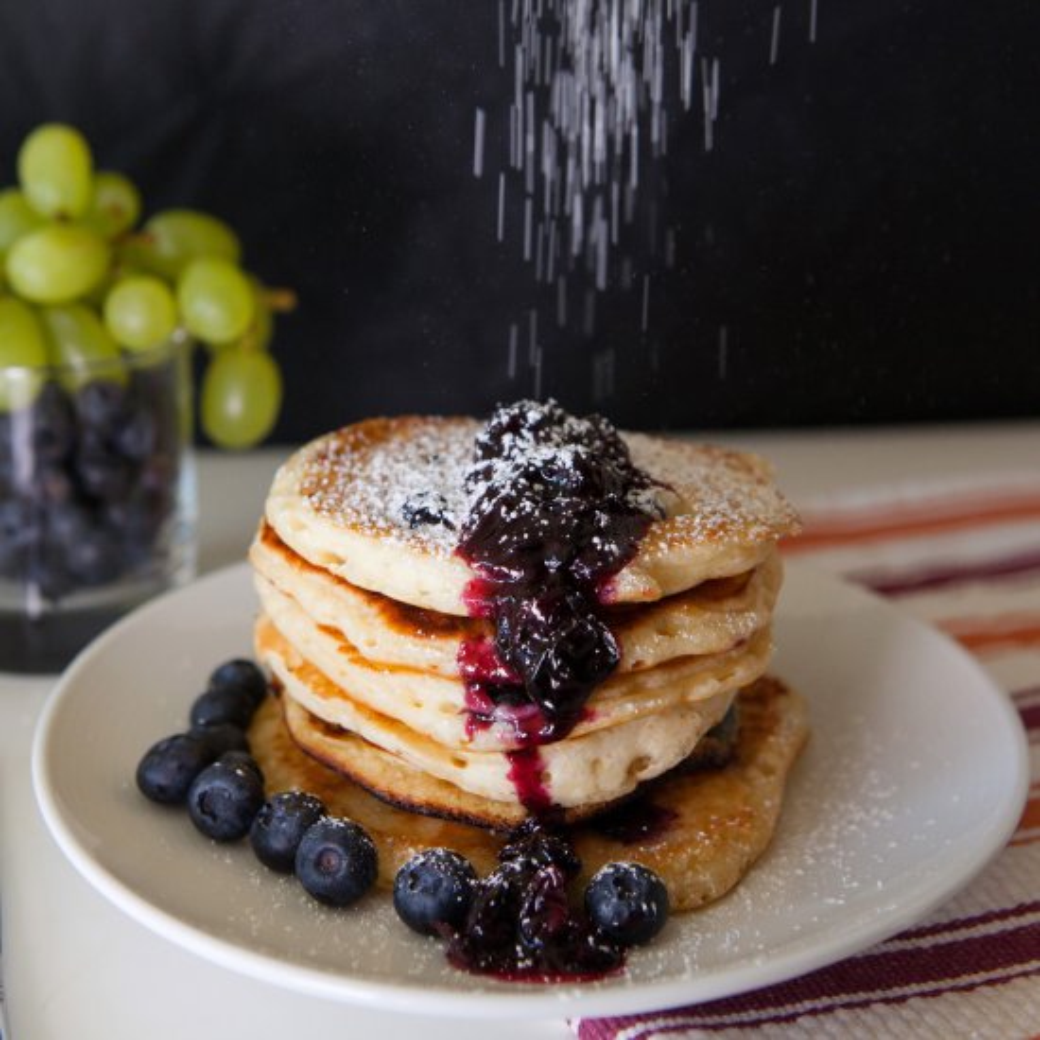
The photo places the stack of pancakes at a depth of forty-one centimetres.
In the real scene, the blueberry at column 433, row 891 and the green grape at column 241, row 398 are separated by nineteen centimetres, point to point.
Of the two, the blueberry at column 433, row 891 and the green grape at column 241, row 398, the farther is the green grape.
